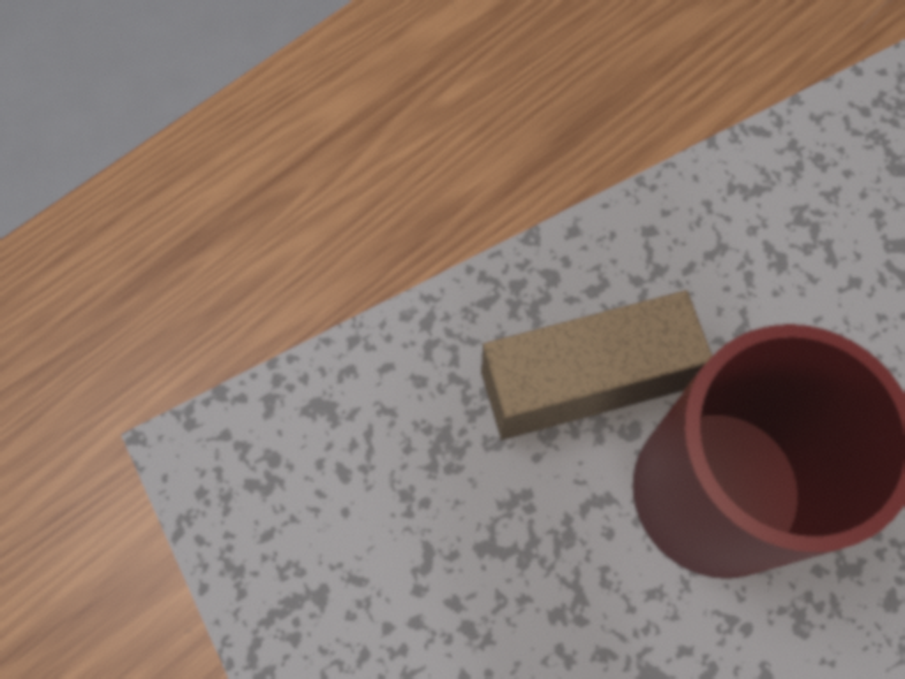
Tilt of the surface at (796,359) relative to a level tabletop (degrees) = 90°
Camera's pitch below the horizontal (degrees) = 71°
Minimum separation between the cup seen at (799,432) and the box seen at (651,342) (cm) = 0.8 centimetres
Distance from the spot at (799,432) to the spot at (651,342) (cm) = 6.9 centimetres
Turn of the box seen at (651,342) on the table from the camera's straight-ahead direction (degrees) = 76°
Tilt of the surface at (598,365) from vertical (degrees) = 90°
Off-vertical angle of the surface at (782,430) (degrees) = 1°
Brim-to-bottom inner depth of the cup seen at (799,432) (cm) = 10.2 centimetres
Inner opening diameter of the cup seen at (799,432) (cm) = 6.5 centimetres
